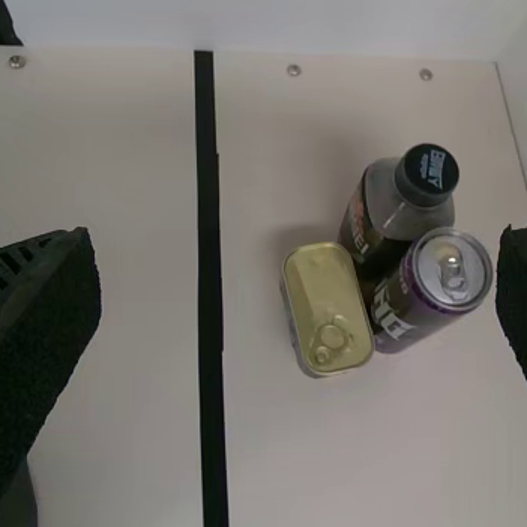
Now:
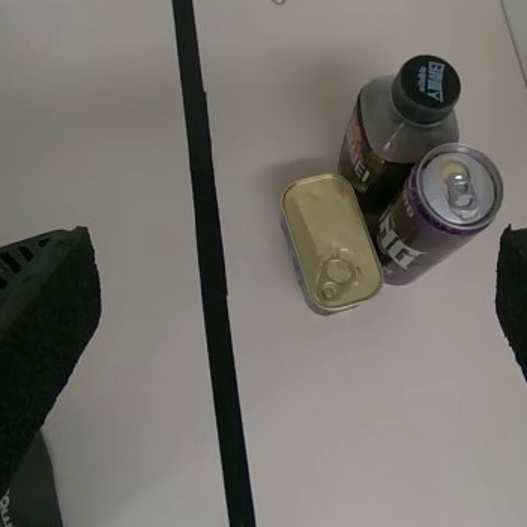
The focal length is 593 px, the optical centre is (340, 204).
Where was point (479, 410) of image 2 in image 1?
[458, 484]
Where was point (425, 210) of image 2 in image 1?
[419, 289]
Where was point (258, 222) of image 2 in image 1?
[258, 283]
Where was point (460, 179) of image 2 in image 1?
[453, 261]
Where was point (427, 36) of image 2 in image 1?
[431, 118]
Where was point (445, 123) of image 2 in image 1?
[442, 207]
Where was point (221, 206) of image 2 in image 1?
[224, 264]
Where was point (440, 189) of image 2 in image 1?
[434, 270]
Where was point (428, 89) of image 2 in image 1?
[429, 176]
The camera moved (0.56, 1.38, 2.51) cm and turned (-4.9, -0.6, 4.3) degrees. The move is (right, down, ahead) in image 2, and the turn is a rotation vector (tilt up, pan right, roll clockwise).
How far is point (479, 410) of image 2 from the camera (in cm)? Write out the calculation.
In image 1: (458, 484)
Lens distortion: small
With the camera's turn undone = (458, 484) rotated by (4.9, 0.6, -4.3) degrees = (478, 415)
Parallax in y = 415 - 410 = 5 px, too small to triangulate
Estimated depth ≈ 45.9 cm
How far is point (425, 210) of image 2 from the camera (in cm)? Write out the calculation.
In image 1: (419, 289)
Lens distortion: small
With the camera's turn undone = (419, 289) rotated by (4.9, 0.6, -4.3) degrees = (429, 232)
Parallax in y = 232 - 210 = 22 px
Pixels from centre = 232 - 204 = 28 px
Depth = (focal length × move down - pixels from centre × move ahead) / parallax = (593 × 1.38 - 28 × 2.51) / 22 = (818.34 - 70.28) / 22 = 748.06 / 22 = 34.0 cm
